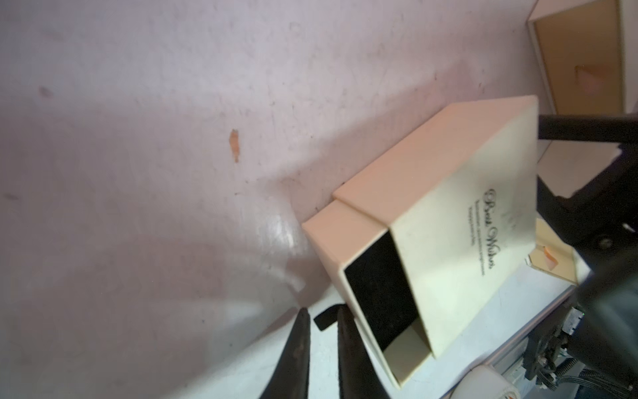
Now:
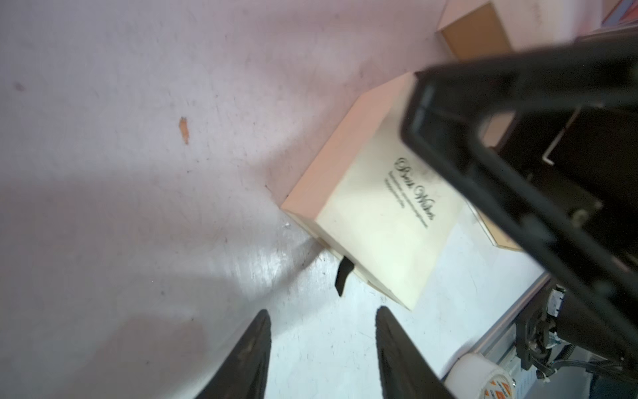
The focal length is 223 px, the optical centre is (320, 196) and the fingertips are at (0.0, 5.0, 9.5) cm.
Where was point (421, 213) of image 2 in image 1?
[484, 258]
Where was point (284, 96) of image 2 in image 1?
[347, 103]
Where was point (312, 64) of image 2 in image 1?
[383, 63]
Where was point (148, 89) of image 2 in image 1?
[196, 95]
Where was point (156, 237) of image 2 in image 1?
[199, 266]
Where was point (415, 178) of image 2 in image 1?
[494, 217]
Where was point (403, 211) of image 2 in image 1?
[471, 249]
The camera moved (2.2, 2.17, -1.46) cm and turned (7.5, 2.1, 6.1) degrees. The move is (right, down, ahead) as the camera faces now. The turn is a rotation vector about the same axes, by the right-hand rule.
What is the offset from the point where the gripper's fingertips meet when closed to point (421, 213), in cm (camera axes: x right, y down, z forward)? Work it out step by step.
In image 1: (484, 258)
Lens distortion: small
Corrected for the turn = (484, 258) rotated by (-7.5, -2.1, -6.1) degrees = (485, 271)
Disparity in x = 485 - 421 = 64 px
Pixels from centre = 485 - 320 = 165 px
Depth = (focal length * move right - pixels from centre * move ahead) / disparity = (223 * 2.2 - 165 * (-1.46)) / 64 = (490.6 - (-240.9)) / 64 = 731.5 / 64 = 11.4 cm
Right of the camera = (x - centre x) * depth / focal length = (421 - 320) * 11.4 / 223 = 5.2 cm
Down from the camera = (y - centre y) * depth / focal length = (213 - 196) * 11.4 / 223 = 0.9 cm
From the fingertips = (right, down, depth) - fingertips = (5.2, 0.9, 11.4) - (0.0, 5.0, 9.5) = (5.2, -4.1, 1.9) cm
Between the fingers? no
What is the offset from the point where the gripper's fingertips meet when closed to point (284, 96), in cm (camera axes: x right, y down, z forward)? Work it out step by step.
In image 1: (347, 103)
Lens distortion: small
Corrected for the turn = (347, 103) rotated by (-7.5, -2.1, -6.1) degrees = (330, 134)
Disparity in x = 330 - 284 = 46 px
Pixels from centre = 330 - 320 = 10 px
Depth = (focal length * move right - pixels from centre * move ahead) / disparity = (223 * 2.2 - 10 * (-1.46)) / 46 = (490.6 - (-14.6)) / 46 = 505.2 / 46 = 11.0 cm
Right of the camera ~ -1.8 cm
Down from the camera ~ -4.6 cm
From the fingertips = (right, down, depth) - fingertips = (-1.8, -4.6, 11.0) - (0.0, 5.0, 9.5) = (-1.8, -9.6, 1.5) cm
Between the fingers? no
